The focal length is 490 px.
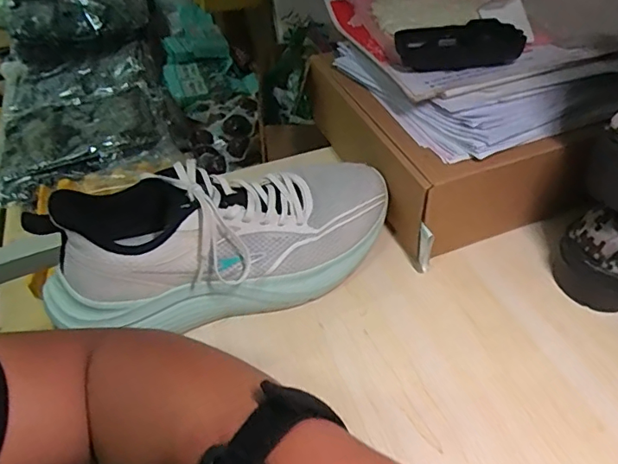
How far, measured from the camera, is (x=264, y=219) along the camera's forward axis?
1.291 feet

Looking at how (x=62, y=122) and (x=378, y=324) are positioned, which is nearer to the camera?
(x=378, y=324)

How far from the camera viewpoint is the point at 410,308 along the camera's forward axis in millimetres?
403

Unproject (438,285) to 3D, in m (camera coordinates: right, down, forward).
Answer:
(0.110, 0.045, 0.418)

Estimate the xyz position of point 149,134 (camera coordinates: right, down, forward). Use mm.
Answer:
(-351, -215, 1092)

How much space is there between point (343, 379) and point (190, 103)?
1158mm

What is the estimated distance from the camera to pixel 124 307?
0.363 m

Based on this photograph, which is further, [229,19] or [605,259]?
[229,19]

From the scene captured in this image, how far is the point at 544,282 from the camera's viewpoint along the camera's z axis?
16.29 inches

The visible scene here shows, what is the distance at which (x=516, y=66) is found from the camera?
446 mm

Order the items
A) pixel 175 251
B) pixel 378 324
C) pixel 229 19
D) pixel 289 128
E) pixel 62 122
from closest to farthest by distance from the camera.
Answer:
1. pixel 175 251
2. pixel 378 324
3. pixel 289 128
4. pixel 62 122
5. pixel 229 19

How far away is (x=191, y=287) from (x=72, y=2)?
1514 mm

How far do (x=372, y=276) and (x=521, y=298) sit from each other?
123mm

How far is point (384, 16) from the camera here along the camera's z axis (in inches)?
20.77

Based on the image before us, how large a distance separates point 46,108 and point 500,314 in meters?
1.169

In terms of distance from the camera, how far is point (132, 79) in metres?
1.326

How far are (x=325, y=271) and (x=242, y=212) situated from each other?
84 mm

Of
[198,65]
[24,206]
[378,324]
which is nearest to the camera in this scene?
[378,324]

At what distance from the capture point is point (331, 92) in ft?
1.768

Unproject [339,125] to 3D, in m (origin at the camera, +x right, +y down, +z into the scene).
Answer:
(0.034, -0.119, 0.550)

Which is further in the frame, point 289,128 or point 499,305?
point 289,128

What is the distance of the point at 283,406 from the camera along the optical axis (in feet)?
0.729

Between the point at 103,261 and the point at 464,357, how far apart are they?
0.269 meters
